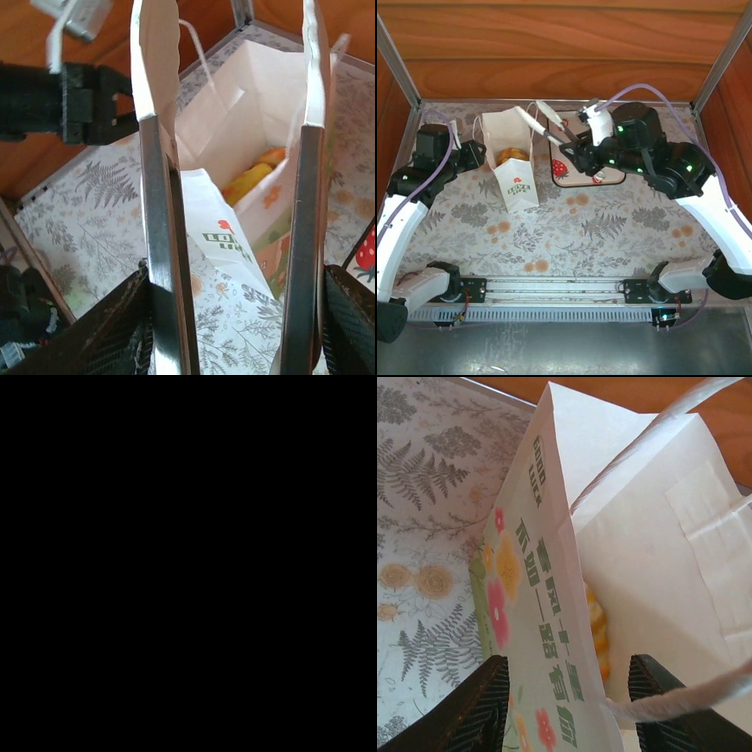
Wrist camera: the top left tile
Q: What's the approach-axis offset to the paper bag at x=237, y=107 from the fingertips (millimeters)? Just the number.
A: 348
